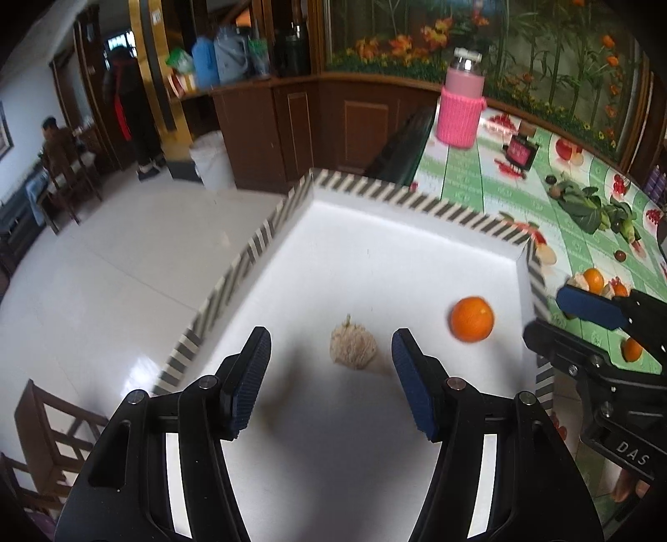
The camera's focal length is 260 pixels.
The rough tan fruit is roughly 3.1 centimetres across.
The estimated distance from the orange seen at (472, 319) to the rough tan fruit seen at (353, 347) is 8.1 centimetres.
